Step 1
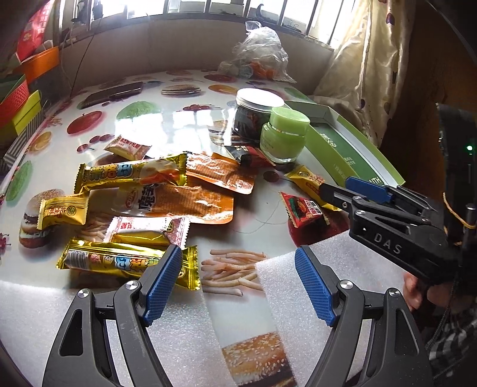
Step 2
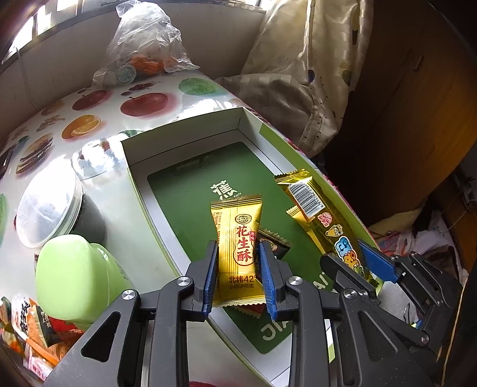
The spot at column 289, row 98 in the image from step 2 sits 47.2 cm from the camera.
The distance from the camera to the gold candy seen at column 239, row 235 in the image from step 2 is 11.5 cm.
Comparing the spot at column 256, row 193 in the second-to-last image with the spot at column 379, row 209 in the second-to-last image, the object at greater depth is the spot at column 256, row 193 in the second-to-last image.
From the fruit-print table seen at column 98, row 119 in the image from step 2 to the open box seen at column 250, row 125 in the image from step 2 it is 23.7 cm.
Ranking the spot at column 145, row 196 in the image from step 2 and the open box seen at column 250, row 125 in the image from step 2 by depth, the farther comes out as the open box seen at column 250, row 125 in the image from step 2.
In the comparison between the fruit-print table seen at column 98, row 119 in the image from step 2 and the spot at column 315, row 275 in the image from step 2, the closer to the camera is the spot at column 315, row 275 in the image from step 2.
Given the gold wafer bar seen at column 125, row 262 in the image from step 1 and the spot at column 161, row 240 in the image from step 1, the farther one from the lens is the spot at column 161, row 240 in the image from step 1.
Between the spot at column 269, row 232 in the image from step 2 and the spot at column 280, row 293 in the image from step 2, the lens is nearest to the spot at column 280, row 293 in the image from step 2.
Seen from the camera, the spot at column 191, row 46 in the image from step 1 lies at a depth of 44.2 cm.
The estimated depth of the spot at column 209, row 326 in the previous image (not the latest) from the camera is 11.1 cm.
